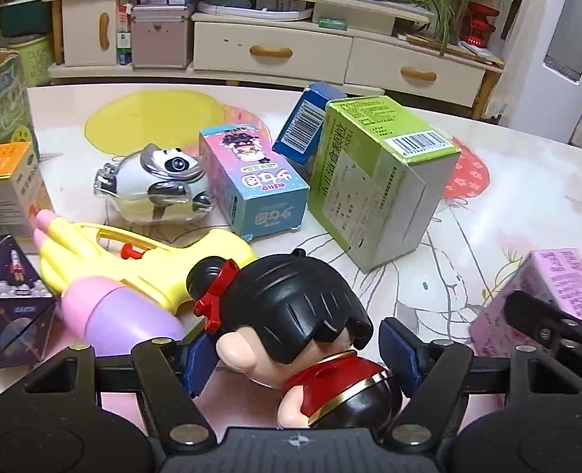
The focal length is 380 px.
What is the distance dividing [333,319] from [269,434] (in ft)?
0.206

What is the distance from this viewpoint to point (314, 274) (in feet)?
0.433

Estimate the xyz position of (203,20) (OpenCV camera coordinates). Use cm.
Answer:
(-28.6, -69.3, 106.6)

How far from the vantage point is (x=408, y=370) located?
11.0cm

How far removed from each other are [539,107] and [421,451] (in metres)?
1.413

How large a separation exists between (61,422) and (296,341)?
7.5 centimetres

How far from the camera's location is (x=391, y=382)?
0.372 ft

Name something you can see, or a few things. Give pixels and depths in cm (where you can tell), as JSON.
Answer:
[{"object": "orange box", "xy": [10, 194]}, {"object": "green-and-grey carton", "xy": [375, 179]}, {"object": "light blue box", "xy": [252, 184], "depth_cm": 22.6}, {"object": "doll", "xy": [293, 317], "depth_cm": 11.9}, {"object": "yellow-pink water gun", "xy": [122, 276]}, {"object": "panda toy", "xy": [155, 184]}]

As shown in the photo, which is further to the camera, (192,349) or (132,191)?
(132,191)

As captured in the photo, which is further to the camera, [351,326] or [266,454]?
[351,326]

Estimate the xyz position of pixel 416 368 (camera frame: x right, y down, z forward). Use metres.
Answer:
(0.038, 0.040, 0.107)

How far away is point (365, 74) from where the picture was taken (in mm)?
1109

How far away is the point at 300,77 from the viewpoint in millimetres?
1145

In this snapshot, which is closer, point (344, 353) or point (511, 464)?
point (511, 464)

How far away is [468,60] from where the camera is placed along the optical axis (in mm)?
1032

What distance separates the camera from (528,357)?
8.2 centimetres

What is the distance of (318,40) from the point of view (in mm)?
1063

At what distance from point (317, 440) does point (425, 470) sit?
20 millimetres
